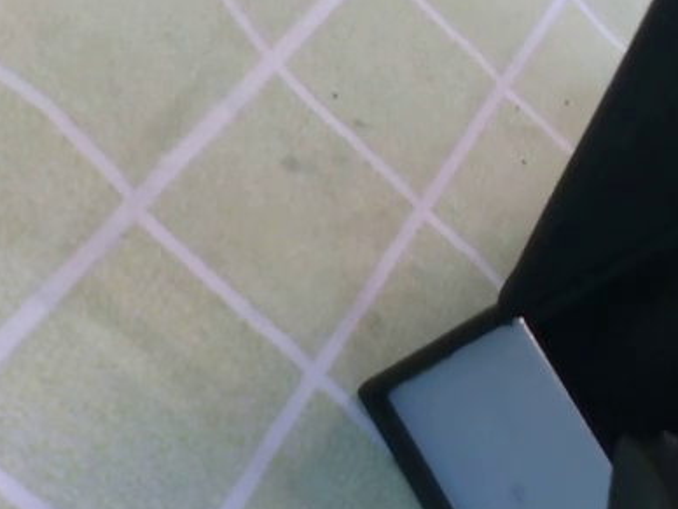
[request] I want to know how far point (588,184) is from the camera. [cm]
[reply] 14.0
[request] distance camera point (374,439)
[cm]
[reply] 16.7
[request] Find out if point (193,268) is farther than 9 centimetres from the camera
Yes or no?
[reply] yes
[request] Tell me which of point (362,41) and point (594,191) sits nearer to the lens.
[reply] point (594,191)
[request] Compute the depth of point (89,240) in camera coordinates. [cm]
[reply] 15.2
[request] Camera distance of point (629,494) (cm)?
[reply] 10.7
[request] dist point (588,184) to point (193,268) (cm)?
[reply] 6.0
